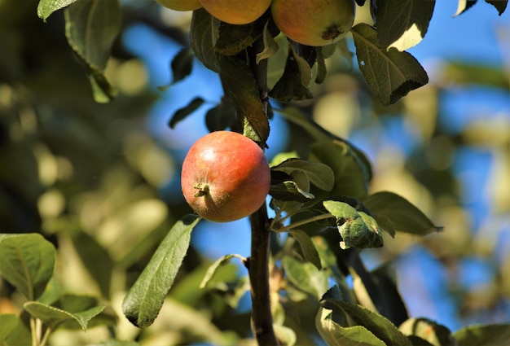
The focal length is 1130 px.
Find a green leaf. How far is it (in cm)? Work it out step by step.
Position in the image: (158, 275)
Edge pixels: (132, 322), (191, 215)
Span in the image = √((191 − 132)² + (322 − 215)²) = 122 px
True span ≈ 8.2 cm
Depth = focal length × true span / span in the image = 1130 × 8.2 / 122 = 76.0 cm
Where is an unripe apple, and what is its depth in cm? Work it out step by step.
Position in the image: (225, 177)
Edge pixels: (217, 221), (233, 132)
Span in the image = √((233 − 217)² + (221 − 132)²) = 90 px
True span ≈ 5.6 cm
Depth = focal length × true span / span in the image = 1130 × 5.6 / 90 = 70.3 cm
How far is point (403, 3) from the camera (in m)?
0.724
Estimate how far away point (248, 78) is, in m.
0.727
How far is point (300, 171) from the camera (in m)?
0.752
